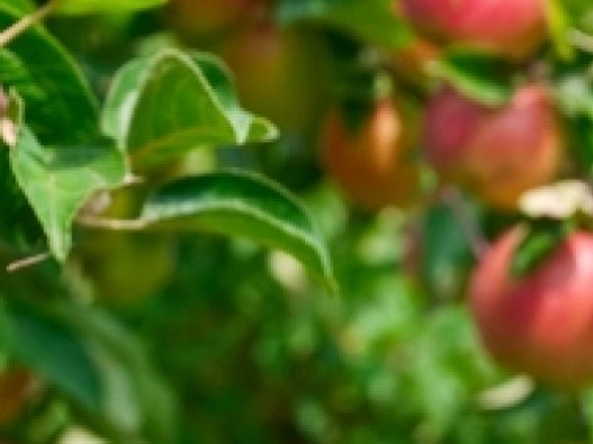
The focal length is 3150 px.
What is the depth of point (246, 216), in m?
0.887
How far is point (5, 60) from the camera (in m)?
0.886
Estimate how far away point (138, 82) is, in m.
0.915
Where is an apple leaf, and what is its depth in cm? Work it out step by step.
Location: (241, 214)
Edge pixels: (152, 191), (327, 249)
Size in the image = √((327 − 152)² + (249 − 191)²) = 184 px
Actual size ≈ 5.2 cm
Depth = focal length × actual size ÷ size in the image = 3150 × 5.2 ÷ 184 = 89.0 cm
